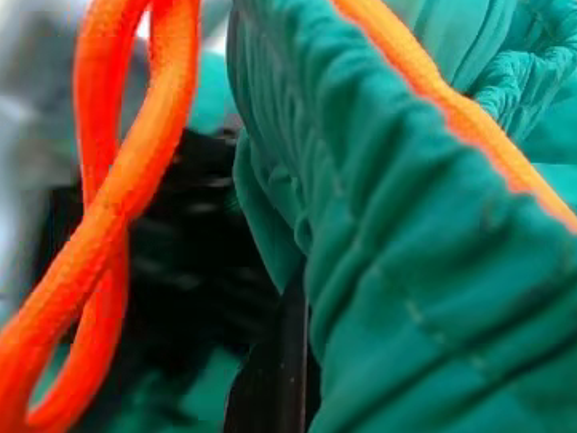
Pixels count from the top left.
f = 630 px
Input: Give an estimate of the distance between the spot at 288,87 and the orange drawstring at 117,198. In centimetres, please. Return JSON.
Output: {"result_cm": 2.4}
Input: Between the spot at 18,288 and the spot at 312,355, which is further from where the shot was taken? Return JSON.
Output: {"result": "spot at 18,288"}
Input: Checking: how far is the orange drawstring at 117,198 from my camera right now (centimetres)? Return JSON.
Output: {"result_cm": 7.4}
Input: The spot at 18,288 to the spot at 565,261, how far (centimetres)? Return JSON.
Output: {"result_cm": 10.9}
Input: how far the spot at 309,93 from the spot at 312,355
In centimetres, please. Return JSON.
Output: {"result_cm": 2.8}
